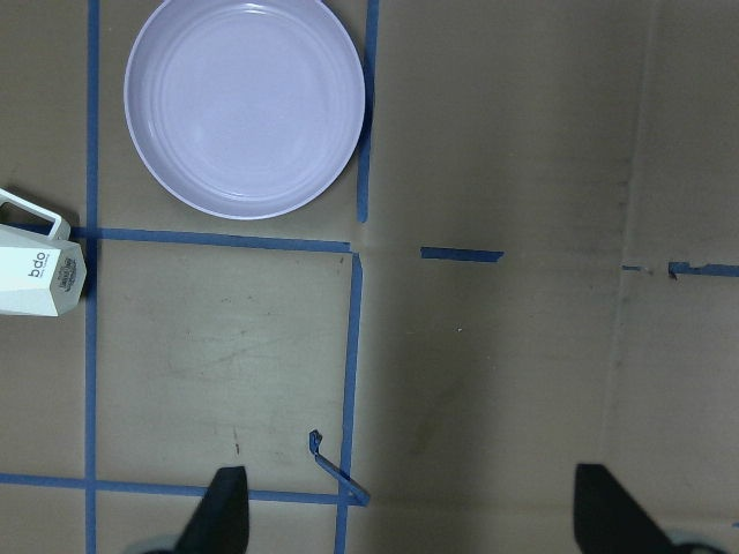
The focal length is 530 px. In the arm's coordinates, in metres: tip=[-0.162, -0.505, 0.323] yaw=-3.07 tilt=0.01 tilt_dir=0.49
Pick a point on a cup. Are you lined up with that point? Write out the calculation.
Cup: pixel (42, 266)
Where the gripper would land: (388, 303)
Gap right in the picture ≈ -0.277 m
Gap up in the picture ≈ 0.041 m
Picture right, in the arm's axes = (cos(yaw), sin(yaw)) = (cos(-3.07), sin(-3.07)) = (-0.997, -0.072)
Picture up, in the arm's axes = (-sin(yaw), cos(yaw)) = (0.072, -0.997)
Move = gap right × picture right + gap up × picture up = -0.277 × (-0.997, -0.072) + 0.041 × (0.072, -0.997) = (0.279, -0.021) m
Target = tip + move = (-0.162, -0.505) + (0.279, -0.021) = (0.117, -0.526) m
Length of the move = √(0.279² + (-0.021)²) = 0.280 m
Lined up (within 0.02 m)? 0.280 ≥ 0.02, so no
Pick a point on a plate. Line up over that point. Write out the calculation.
Plate: pixel (245, 91)
Where the gripper would land: (388, 303)
Gap right in the picture ≈ -0.123 m
Gap up in the picture ≈ 0.186 m
Picture right, in the arm's axes = (cos(yaw), sin(yaw)) = (cos(-3.07), sin(-3.07)) = (-0.997, -0.072)
Picture up, in the arm's axes = (-sin(yaw), cos(yaw)) = (0.072, -0.997)
Move = gap right × picture right + gap up × picture up = -0.123 × (-0.997, -0.072) + 0.186 × (0.072, -0.997) = (0.136, -0.177) m
Target = tip + move = (-0.162, -0.505) + (0.136, -0.177) = (-0.026, -0.682) m
Length of the move = √(0.136² + (-0.177)²) = 0.223 m
Lined up before the move (within 0.02 m)? 0.223 ≥ 0.02, so no
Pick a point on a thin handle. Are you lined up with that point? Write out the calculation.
Thin handle: pixel (60, 230)
Where the gripper would land: (388, 303)
Gap right in the picture ≈ -0.282 m
Gap up in the picture ≈ 0.068 m
Picture right, in the arm's axes = (cos(yaw), sin(yaw)) = (cos(-3.07), sin(-3.07)) = (-0.997, -0.072)
Picture up, in the arm's axes = (-sin(yaw), cos(yaw)) = (0.072, -0.997)
Move = gap right × picture right + gap up × picture up = -0.282 × (-0.997, -0.072) + 0.068 × (0.072, -0.997) = (0.286, -0.047) m
Target = tip + move = (-0.162, -0.505) + (0.286, -0.047) = (0.124, -0.552) m
Length of the move = √(0.286² + (-0.047)²) = 0.290 m
Lined up (within 0.02 m)? 0.290 ≥ 0.02, so no
